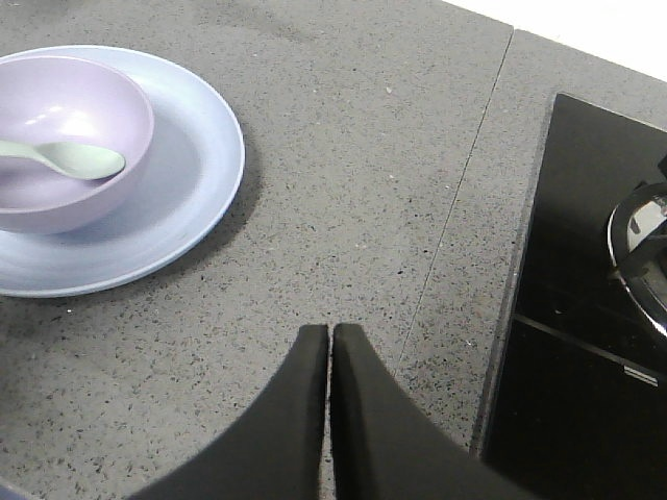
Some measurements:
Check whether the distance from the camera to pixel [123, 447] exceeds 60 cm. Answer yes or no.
no
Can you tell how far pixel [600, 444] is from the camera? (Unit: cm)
29.9 cm
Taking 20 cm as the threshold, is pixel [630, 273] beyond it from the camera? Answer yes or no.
yes
